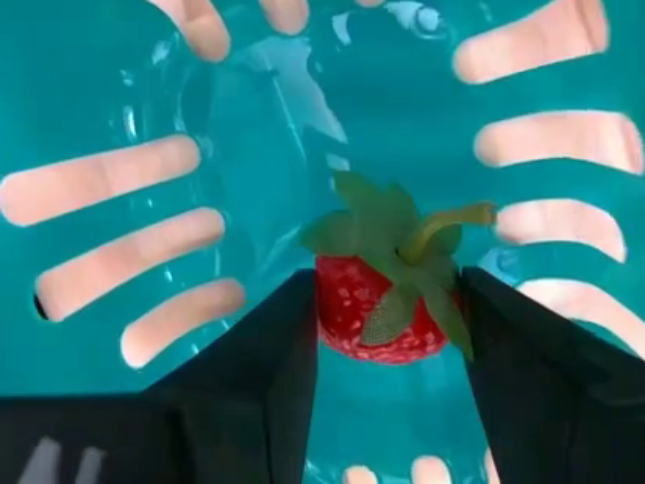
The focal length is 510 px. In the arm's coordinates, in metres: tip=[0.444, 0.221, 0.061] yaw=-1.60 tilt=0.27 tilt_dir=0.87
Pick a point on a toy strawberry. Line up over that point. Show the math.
Toy strawberry: at (388, 295)
Where the gripper would land: (395, 290)
Gap right in the picture ≈ 0.000 m
Gap up in the picture ≈ 0.002 m
Picture right, in the arm's axes = (cos(yaw), sin(yaw)) = (cos(-1.60), sin(-1.60)) = (-0.029, -1.000)
Picture up, in the arm's axes = (-sin(yaw), cos(yaw)) = (1.000, -0.029)
Move = gap right · picture right + gap up · picture up = 0.000 · (-0.029, -1.000) + 0.002 · (1.000, -0.029) = (0.002, 0.000) m
New position = tip + move = (0.444, 0.221) + (0.002, 0.000) = (0.446, 0.221) m
Distance to move = √(0.002² + 0.000²) = 0.002 m
Lined up to begin with (within 0.02 m)? 0.002 < 0.02, so yes
